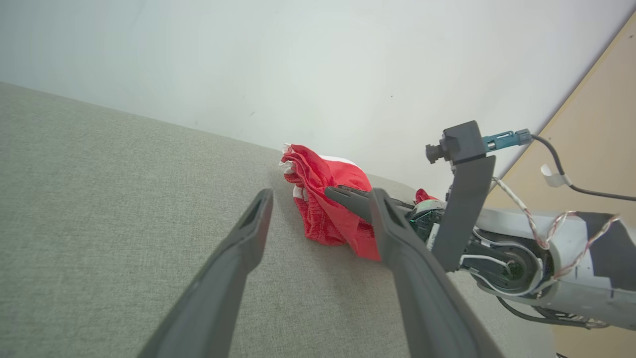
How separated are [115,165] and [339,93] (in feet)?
1.866

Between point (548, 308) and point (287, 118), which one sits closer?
point (548, 308)

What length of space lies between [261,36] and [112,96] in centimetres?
34.6

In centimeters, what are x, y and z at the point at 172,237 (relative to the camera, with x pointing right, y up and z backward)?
(-12.0, -4.0, -19.7)

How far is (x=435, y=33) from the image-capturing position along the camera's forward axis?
67.5cm

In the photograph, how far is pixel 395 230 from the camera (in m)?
0.080

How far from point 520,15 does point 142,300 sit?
1.183m

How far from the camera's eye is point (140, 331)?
141 millimetres

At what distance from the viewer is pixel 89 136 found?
0.248 metres

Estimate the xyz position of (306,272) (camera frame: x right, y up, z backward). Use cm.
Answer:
(-1.0, -8.3, -23.8)

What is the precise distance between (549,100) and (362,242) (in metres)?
1.364

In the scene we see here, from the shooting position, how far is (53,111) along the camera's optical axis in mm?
259

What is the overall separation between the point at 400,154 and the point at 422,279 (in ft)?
2.865

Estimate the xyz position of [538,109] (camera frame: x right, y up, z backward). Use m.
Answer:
(1.013, 0.368, -1.040)

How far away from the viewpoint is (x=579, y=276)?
148 mm

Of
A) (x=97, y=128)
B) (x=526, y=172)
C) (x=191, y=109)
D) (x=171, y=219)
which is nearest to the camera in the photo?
(x=171, y=219)

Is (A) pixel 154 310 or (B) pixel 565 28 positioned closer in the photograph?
(A) pixel 154 310

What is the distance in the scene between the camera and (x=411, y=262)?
0.070 metres

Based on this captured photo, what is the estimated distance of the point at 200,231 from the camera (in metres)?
0.216

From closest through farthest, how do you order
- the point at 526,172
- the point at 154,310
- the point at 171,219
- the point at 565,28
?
the point at 154,310
the point at 171,219
the point at 565,28
the point at 526,172

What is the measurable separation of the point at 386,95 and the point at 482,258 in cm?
65.2

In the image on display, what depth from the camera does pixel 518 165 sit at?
1.101 meters

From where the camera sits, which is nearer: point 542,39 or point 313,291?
point 313,291
